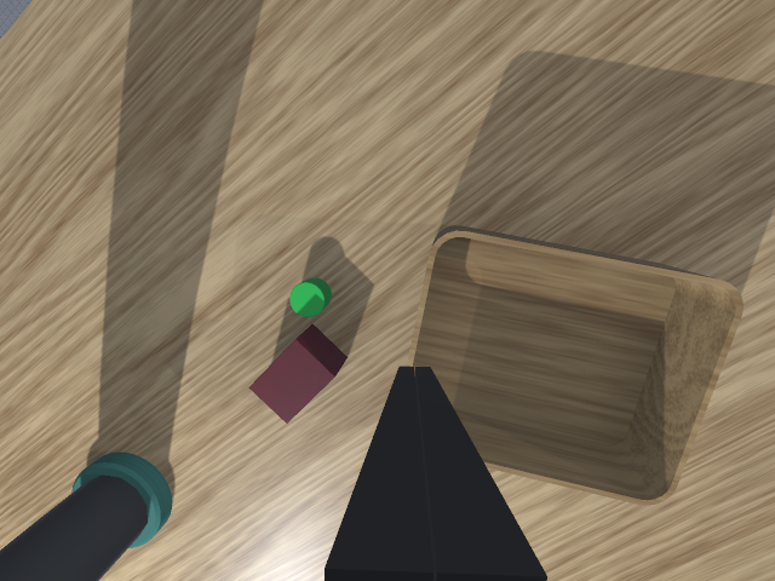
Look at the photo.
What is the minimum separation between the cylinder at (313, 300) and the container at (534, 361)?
3in
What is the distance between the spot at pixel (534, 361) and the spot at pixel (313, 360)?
7in
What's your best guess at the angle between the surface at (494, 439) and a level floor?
90°
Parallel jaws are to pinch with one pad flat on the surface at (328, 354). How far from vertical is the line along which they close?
90°
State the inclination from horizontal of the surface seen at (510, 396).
0°
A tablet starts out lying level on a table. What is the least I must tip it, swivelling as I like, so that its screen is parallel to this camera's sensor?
14°
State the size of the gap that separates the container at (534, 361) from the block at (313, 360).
2in
